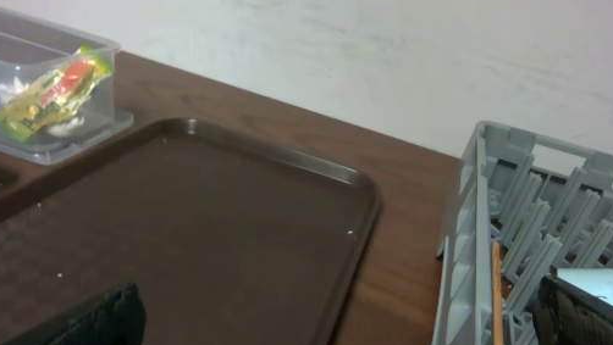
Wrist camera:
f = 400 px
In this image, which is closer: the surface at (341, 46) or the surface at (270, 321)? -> The surface at (270, 321) is nearer the lens.
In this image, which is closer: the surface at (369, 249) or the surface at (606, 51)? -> The surface at (369, 249) is nearer the lens.
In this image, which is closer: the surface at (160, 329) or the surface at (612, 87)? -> The surface at (160, 329) is nearer the lens.
